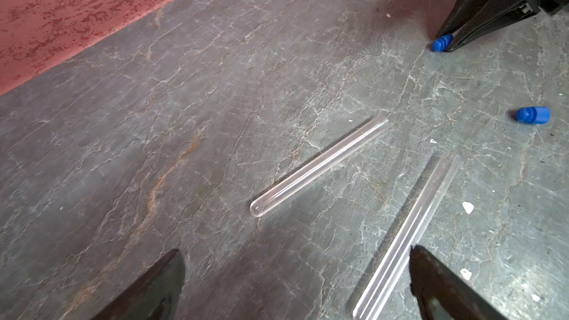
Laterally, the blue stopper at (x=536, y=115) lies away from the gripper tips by 225 millimeters right.
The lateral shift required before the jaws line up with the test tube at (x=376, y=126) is 81 millimeters right.
